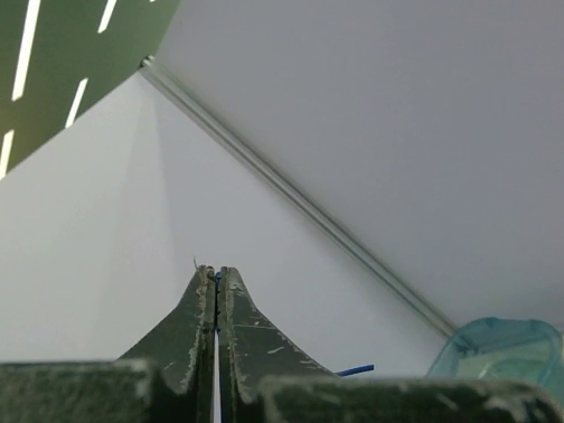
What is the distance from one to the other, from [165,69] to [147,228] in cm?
37.0

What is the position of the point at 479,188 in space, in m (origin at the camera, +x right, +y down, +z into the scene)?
(0.340, -0.040, 0.893)

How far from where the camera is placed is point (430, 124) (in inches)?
33.66

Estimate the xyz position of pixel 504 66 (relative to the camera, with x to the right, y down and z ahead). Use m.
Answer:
(0.320, -0.211, 0.751)

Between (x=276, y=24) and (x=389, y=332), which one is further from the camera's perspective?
(x=389, y=332)

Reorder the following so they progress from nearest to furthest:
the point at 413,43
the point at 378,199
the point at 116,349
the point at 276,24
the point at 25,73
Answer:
the point at 116,349, the point at 413,43, the point at 276,24, the point at 378,199, the point at 25,73

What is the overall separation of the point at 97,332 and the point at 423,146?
0.636 meters

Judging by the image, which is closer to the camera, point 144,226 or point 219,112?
point 144,226

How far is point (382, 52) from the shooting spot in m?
0.809

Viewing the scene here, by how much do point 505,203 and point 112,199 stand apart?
2.270 feet

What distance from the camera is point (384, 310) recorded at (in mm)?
1084

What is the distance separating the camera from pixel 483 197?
2.958 ft

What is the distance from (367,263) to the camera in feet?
3.599

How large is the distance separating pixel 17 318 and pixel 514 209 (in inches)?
33.05

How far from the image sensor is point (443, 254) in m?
1.019

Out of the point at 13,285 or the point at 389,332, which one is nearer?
the point at 13,285

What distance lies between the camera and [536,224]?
0.894 m

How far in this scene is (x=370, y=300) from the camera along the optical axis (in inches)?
42.33

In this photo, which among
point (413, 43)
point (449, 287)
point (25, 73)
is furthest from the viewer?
point (25, 73)

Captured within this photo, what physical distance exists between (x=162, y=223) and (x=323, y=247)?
36.7cm

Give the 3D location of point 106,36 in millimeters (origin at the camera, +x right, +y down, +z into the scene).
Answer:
(-1360, -1362, 3617)

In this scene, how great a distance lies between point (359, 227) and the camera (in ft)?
3.514

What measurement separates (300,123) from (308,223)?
0.751 feet
